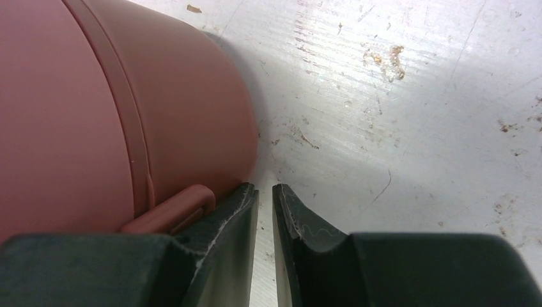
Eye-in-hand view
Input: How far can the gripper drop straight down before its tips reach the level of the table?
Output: 2.4 centimeters.
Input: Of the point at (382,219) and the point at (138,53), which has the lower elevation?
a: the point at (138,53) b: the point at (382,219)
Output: b
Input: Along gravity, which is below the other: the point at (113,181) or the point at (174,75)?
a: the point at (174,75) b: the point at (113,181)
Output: a
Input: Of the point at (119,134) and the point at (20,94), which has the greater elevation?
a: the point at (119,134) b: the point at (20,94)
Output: b
